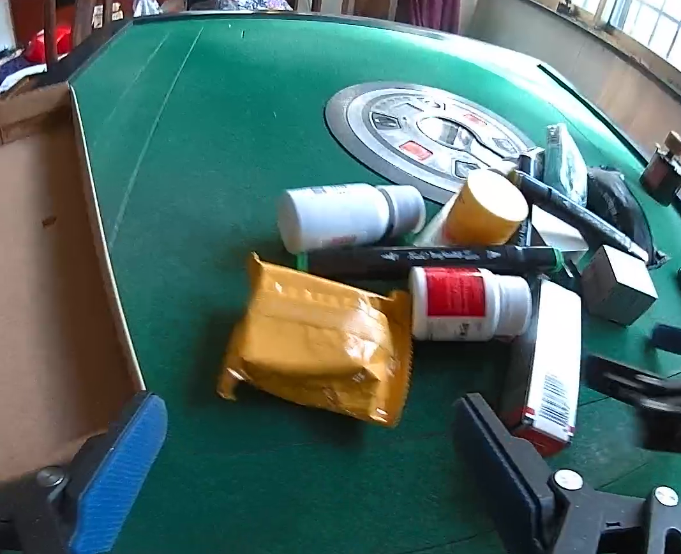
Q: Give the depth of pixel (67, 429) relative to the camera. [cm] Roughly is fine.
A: 13 centimetres
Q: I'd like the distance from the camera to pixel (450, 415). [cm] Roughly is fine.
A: 17 centimetres
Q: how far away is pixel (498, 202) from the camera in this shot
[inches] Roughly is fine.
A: 8 inches
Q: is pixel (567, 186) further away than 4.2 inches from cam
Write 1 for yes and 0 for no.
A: 1
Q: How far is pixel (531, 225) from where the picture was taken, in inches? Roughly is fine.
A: 9 inches
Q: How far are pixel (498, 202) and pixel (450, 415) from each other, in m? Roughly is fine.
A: 0.11 metres
